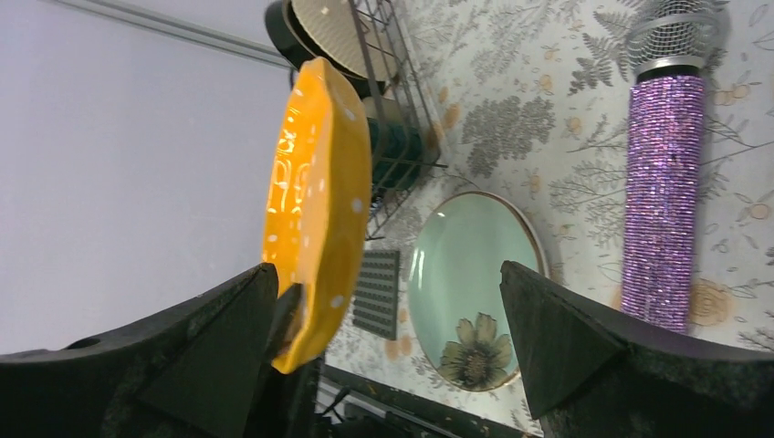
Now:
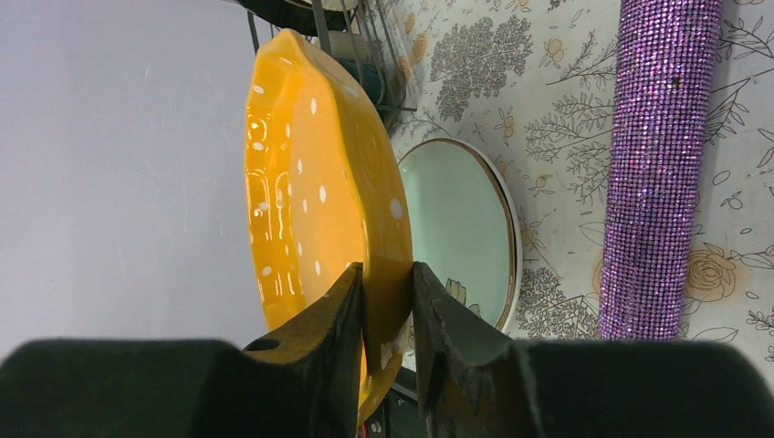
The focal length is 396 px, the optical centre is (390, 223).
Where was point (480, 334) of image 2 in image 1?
on the gripper
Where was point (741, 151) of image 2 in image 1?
[724, 209]
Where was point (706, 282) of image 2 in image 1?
[704, 310]
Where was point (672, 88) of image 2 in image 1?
[671, 161]
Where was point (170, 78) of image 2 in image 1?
[210, 128]
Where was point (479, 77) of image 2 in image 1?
[508, 142]
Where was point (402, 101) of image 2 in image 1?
[434, 159]
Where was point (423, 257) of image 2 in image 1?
[451, 295]
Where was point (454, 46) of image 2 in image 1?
[484, 116]
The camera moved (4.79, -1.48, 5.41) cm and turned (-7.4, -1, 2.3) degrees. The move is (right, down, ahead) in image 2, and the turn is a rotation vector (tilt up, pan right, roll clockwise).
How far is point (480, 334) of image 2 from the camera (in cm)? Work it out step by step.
In image 1: it moves with the camera, so can't triangulate
Depth by eye ≈ 8.1 cm
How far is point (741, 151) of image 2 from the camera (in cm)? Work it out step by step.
In image 1: (724, 209)
Lens distortion: small
Corrected for the turn = (724, 209) rotated by (7.4, 1, -2.3) degrees = (739, 143)
Shift in y = 143 - 151 = -8 px, too small to triangulate
Depth by eye ≈ 18.3 cm
